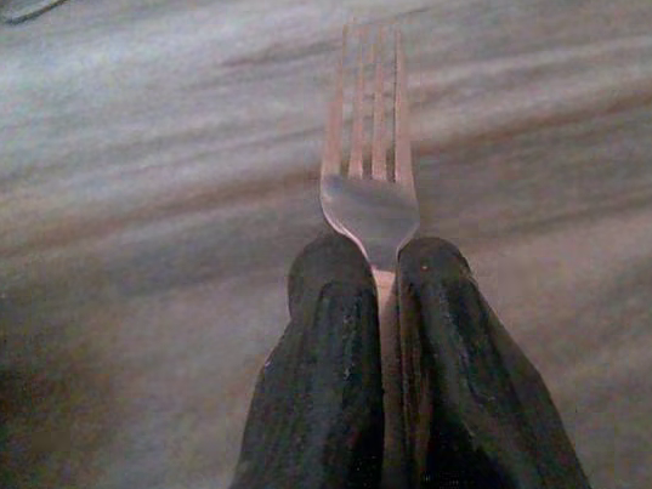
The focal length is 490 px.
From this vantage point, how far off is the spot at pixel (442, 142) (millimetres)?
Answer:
138 millimetres.
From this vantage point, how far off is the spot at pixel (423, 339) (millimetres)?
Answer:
71 millimetres.
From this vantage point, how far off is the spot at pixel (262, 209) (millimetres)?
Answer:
131 millimetres.
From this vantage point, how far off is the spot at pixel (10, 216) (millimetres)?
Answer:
146 millimetres.
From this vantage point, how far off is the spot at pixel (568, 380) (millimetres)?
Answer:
92 millimetres.
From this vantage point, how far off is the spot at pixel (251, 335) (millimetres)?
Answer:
107 millimetres.
